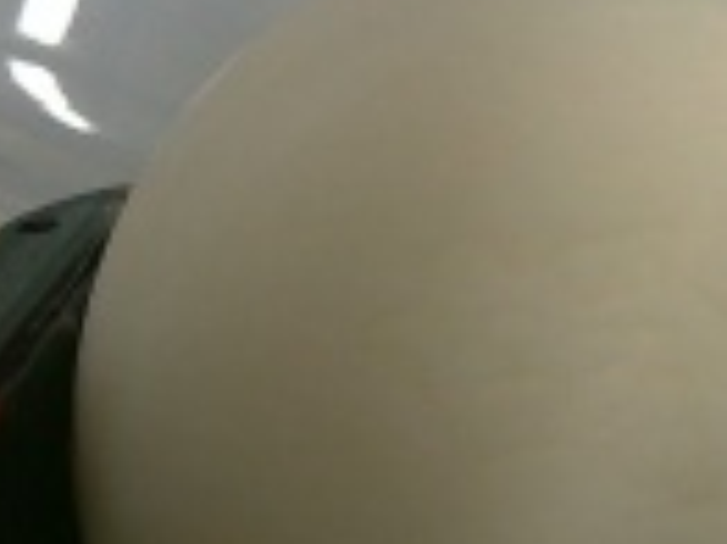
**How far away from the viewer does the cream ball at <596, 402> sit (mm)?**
around 67 millimetres

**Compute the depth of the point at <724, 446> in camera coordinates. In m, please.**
around 0.066 metres

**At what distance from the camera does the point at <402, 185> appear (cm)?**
around 6.8 centimetres

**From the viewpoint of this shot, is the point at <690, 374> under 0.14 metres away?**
yes

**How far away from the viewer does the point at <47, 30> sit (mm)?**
around 159 millimetres

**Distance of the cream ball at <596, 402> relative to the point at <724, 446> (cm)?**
around 0.8 centimetres

